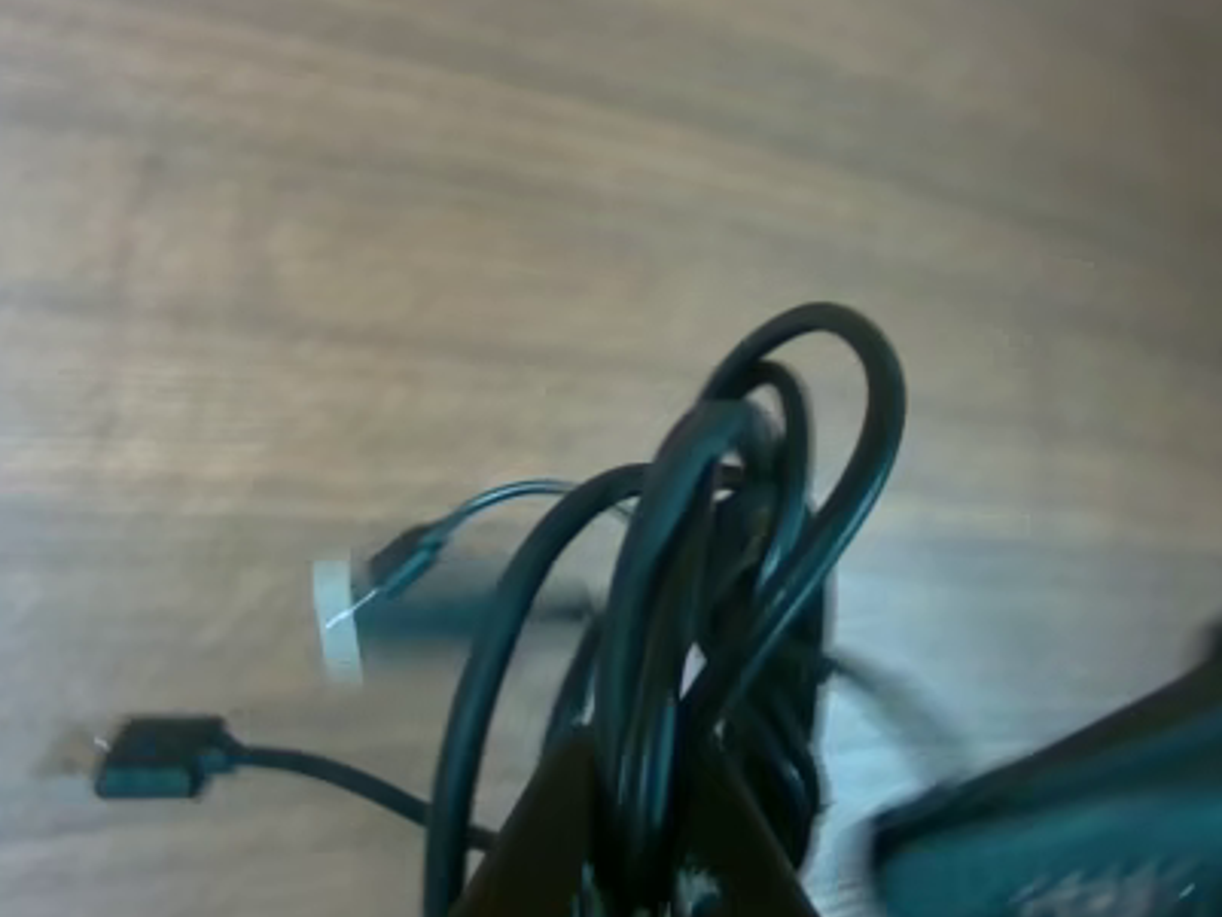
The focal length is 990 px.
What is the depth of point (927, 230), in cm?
43.2
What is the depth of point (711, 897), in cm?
6.2
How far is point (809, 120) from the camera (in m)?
0.41
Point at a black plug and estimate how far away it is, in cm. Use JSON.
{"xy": [172, 750], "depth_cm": 25.0}
